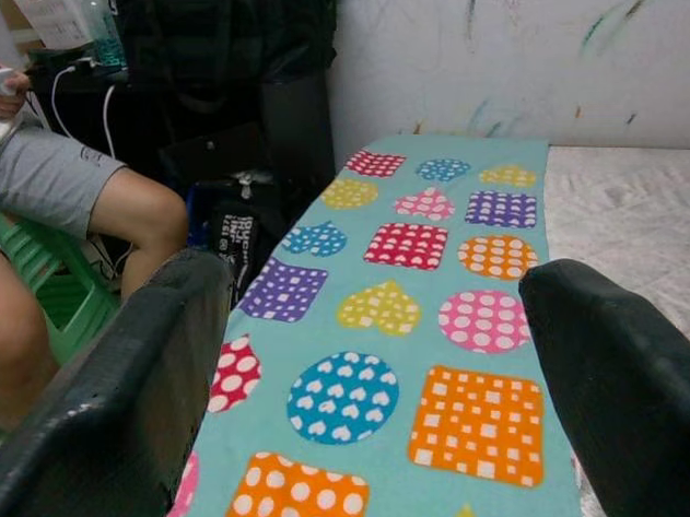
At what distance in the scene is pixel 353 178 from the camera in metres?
1.069

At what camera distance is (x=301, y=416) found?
0.533 metres

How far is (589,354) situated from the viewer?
0.076m

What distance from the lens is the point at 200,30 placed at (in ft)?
3.067

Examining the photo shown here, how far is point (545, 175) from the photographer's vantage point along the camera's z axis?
3.332 feet

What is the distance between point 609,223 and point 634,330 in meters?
0.891

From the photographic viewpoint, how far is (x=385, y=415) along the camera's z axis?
523 mm

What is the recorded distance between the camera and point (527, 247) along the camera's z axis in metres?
0.782

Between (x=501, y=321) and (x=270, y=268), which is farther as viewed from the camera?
(x=270, y=268)

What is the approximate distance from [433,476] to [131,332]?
1.517ft

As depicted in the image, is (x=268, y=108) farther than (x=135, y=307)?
Yes

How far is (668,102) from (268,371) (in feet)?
3.729

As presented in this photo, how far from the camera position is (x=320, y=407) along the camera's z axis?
1.780ft

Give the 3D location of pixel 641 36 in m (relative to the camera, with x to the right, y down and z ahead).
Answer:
(0.686, -0.514, 1.018)

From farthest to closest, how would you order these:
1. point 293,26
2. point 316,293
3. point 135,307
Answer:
point 293,26 → point 316,293 → point 135,307

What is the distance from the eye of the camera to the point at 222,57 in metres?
0.946

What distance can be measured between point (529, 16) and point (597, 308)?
4.037 ft

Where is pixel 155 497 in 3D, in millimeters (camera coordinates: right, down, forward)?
(-28, 35, 65)

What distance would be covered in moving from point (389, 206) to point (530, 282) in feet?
2.818

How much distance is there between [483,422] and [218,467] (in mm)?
299

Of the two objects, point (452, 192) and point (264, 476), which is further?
point (452, 192)

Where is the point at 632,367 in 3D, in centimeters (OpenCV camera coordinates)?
(4.2, 1.6, 6.5)

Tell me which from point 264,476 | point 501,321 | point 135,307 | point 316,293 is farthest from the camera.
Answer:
point 316,293
